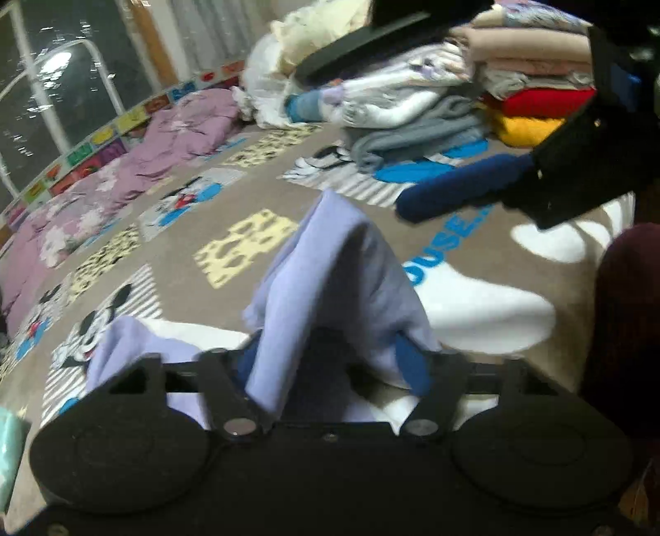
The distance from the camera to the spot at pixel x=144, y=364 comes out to 3.2 inches.
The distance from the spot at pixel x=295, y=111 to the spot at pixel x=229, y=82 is 39.1 inches.
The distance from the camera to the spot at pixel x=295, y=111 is 36.2 inches.
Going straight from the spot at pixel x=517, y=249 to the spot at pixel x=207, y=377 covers 11.1 inches.
